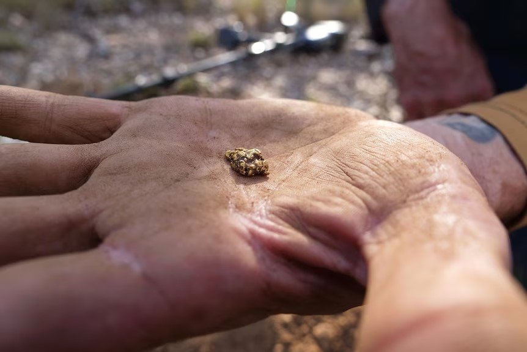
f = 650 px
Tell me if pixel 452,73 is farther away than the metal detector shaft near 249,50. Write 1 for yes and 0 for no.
0
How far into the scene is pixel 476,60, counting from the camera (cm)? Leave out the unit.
127.4
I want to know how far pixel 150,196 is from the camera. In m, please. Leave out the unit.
0.727
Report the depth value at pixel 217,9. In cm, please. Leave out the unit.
251.9
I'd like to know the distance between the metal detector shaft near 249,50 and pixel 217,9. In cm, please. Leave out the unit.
78.8
